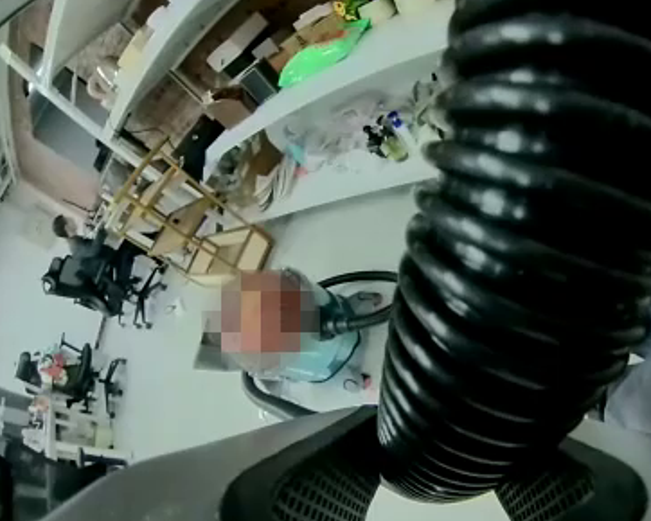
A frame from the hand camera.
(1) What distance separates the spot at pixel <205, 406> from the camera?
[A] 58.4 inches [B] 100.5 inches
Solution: A
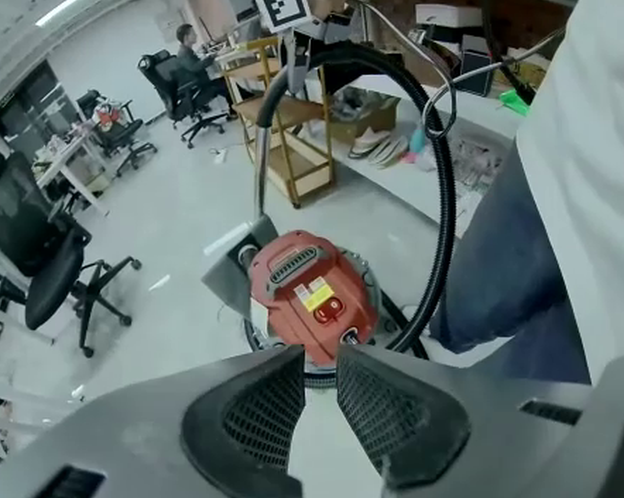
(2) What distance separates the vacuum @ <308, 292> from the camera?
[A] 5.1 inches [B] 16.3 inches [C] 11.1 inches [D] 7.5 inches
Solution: B
